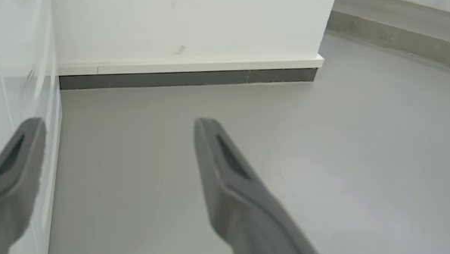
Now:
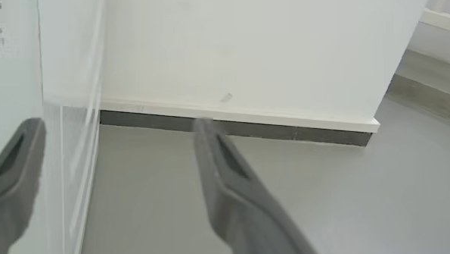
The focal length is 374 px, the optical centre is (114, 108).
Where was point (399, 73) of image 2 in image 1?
[338, 9]
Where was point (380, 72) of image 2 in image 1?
[319, 9]
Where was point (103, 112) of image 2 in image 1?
[61, 77]
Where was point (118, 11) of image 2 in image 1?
out of view
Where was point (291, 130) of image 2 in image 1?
[243, 75]
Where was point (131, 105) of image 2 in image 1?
[88, 67]
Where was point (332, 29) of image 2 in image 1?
out of view
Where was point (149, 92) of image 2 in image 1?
[105, 53]
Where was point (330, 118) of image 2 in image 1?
[278, 59]
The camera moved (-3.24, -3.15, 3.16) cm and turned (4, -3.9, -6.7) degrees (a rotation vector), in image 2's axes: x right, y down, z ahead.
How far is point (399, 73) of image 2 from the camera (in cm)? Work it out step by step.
Same point in image 1: (338, 9)
Lens distortion: too large to triangulate
Depth by eye ≈ 120.1 cm
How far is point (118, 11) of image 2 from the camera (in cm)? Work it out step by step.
Same point in image 1: out of view, so can't triangulate
Depth by eye ≈ 83.1 cm
